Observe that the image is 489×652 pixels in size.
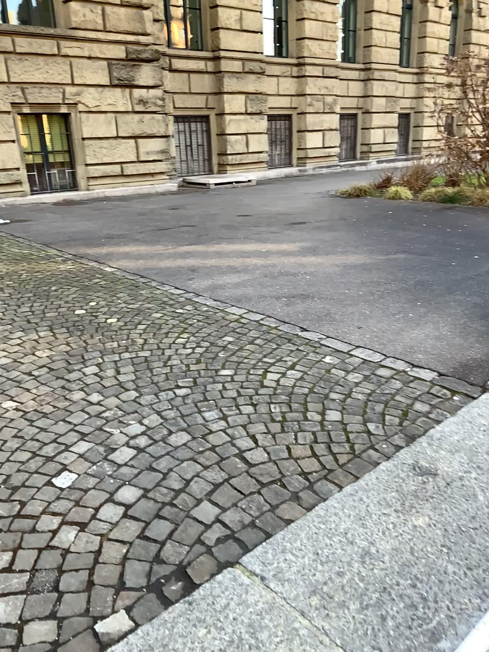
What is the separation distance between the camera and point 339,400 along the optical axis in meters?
2.70

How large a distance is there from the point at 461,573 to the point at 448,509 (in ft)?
0.94

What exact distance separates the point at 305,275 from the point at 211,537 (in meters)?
3.39

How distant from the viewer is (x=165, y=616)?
1.53 m

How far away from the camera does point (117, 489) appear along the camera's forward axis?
2.07m

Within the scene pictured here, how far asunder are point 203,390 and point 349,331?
1.19 meters

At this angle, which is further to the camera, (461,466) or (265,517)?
(461,466)

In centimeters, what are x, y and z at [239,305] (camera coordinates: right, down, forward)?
(-3, -10, 413)

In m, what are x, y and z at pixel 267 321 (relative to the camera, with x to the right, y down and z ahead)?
(0.17, 0.01, 3.81)

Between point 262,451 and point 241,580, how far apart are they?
2.35ft

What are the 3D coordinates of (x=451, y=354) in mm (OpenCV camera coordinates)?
(1206, 205, 3141)

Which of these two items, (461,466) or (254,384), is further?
(254,384)

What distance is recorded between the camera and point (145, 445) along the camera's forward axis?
2363mm

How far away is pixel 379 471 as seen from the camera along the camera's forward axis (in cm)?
214

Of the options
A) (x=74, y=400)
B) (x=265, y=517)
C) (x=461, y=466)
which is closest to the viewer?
(x=265, y=517)

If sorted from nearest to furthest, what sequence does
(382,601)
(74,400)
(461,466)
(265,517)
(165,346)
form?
(382,601), (265,517), (461,466), (74,400), (165,346)

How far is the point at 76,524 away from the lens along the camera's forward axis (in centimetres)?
189

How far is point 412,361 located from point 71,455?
1.90 m

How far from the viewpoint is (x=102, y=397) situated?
9.18 ft

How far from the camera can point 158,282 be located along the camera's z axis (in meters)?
4.77

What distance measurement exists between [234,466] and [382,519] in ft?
2.06

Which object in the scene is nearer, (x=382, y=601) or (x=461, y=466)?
(x=382, y=601)

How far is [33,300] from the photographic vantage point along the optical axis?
14.4 feet
